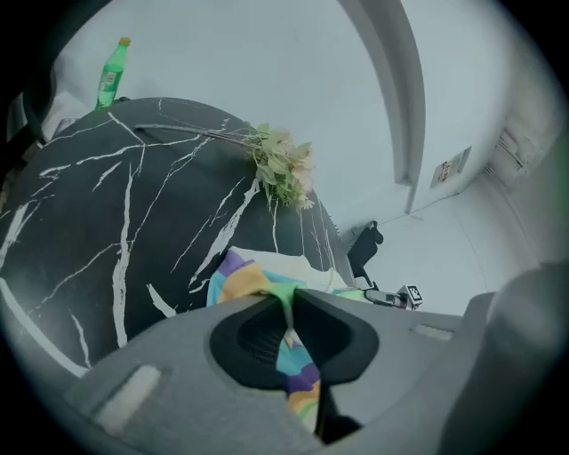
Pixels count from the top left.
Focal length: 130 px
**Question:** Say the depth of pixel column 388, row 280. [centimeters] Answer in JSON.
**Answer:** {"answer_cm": 140.8}

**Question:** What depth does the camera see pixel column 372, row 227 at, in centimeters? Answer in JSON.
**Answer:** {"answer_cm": 145.0}

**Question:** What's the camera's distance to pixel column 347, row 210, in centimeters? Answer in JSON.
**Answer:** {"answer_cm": 138.2}

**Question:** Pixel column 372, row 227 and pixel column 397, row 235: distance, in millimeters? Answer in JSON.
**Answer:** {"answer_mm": 466}

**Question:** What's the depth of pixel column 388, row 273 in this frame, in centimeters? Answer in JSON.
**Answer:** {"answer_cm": 142.8}

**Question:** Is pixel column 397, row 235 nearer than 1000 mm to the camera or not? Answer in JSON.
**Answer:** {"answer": false}

